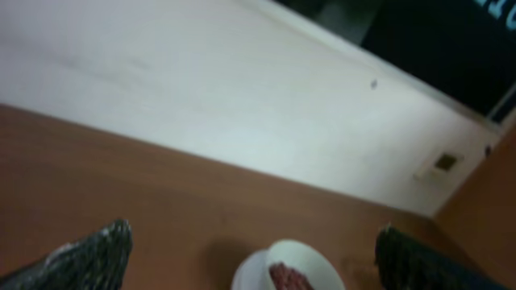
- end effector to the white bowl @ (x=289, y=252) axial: 21.7 centimetres
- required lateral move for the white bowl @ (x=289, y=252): right
